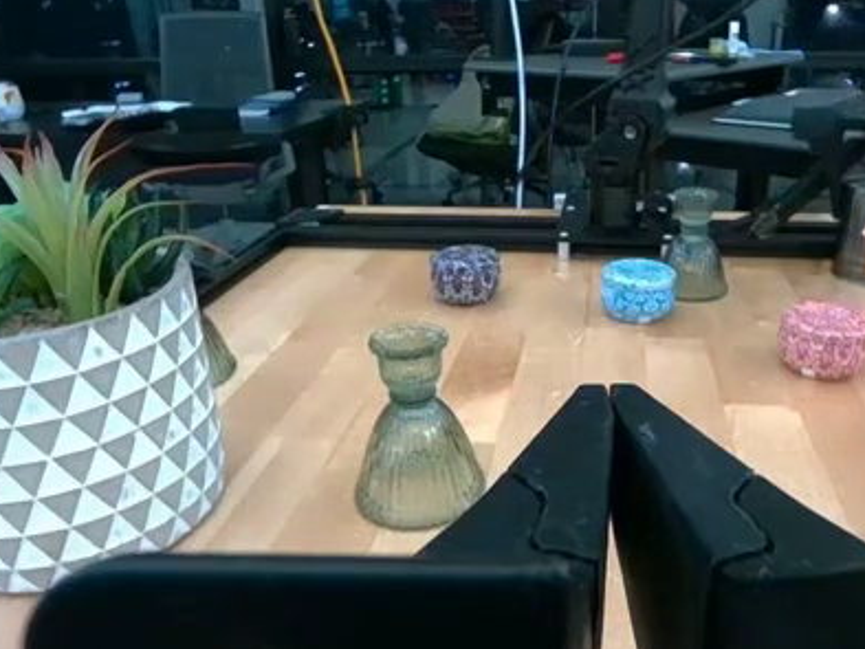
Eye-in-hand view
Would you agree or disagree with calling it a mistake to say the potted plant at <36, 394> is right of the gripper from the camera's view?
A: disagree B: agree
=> B: agree
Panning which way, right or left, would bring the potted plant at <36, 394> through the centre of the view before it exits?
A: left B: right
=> A: left
